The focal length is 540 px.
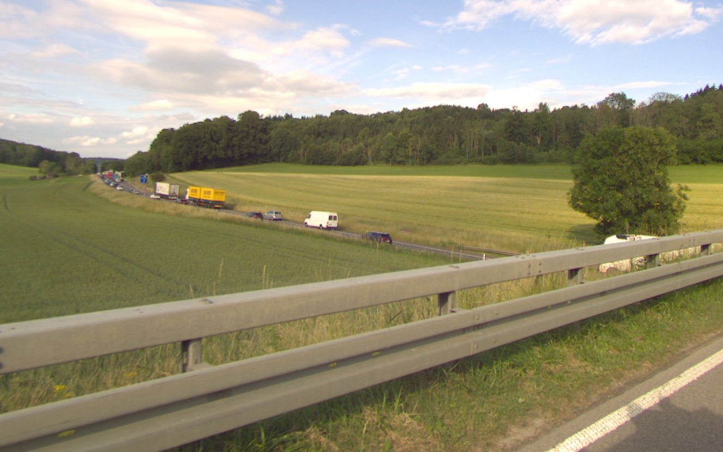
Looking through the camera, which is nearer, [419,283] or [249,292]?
[249,292]

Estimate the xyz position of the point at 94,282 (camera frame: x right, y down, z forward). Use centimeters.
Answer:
(-1712, 350, 3455)

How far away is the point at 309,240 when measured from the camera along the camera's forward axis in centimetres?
5718

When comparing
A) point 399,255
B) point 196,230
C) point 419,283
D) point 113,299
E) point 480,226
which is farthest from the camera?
point 480,226

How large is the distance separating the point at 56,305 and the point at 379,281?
19.3 metres

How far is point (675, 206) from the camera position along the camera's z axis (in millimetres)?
56548

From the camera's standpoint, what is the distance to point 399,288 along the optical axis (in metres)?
35.0

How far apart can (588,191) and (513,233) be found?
10.6 metres

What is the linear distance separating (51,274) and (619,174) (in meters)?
52.0

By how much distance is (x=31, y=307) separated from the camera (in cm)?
2720

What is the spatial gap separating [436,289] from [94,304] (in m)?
19.8

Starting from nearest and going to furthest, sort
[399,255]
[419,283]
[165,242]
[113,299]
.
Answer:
[113,299]
[419,283]
[399,255]
[165,242]

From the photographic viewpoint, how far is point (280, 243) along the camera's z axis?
55.7m

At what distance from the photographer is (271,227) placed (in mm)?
70561

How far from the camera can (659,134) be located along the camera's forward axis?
2149 inches

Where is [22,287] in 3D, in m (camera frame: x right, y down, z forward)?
(-20.09, 3.51, 31.90)

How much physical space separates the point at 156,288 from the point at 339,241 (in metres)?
27.8

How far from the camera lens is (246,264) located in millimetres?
42002

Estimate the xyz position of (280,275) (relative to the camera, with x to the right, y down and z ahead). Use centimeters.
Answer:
(-567, 335, 3817)

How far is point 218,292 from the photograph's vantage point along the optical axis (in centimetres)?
3237

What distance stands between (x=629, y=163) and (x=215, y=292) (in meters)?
42.8

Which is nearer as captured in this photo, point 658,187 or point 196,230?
point 658,187

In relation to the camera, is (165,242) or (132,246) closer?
(132,246)
